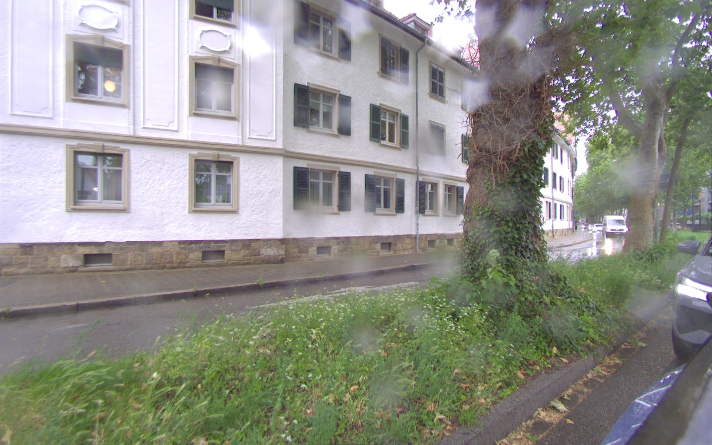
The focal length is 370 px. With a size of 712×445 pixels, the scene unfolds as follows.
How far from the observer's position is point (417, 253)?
55.3 feet

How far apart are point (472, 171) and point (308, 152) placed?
9.35 meters

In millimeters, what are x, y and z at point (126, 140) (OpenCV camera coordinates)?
(-6617, -2193, 10829)

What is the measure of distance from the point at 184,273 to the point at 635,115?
14.4 meters

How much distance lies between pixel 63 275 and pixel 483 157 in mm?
11009

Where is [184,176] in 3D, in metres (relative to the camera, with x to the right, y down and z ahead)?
(-5.24, -1.27, 11.54)

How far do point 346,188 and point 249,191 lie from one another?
401 cm

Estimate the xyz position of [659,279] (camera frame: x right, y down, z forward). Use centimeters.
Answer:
(585, 112, 699)

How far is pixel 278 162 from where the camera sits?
12.8 meters

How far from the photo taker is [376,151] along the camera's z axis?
52.2 ft

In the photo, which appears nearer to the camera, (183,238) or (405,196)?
(183,238)

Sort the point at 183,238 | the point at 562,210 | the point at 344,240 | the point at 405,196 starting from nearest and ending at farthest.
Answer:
the point at 183,238
the point at 344,240
the point at 405,196
the point at 562,210

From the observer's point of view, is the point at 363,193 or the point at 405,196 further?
the point at 405,196

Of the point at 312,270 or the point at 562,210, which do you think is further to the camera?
the point at 562,210

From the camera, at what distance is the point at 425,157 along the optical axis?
60.0 feet

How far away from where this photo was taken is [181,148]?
11507 mm

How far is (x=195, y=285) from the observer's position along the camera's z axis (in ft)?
27.4

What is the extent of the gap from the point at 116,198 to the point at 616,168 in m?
52.9

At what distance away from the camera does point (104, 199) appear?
1098 cm

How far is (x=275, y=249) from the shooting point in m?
12.6

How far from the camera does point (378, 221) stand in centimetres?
1597

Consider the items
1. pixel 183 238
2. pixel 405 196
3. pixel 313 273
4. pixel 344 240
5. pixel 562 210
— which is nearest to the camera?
pixel 313 273

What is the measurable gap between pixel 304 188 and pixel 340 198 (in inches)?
65.5
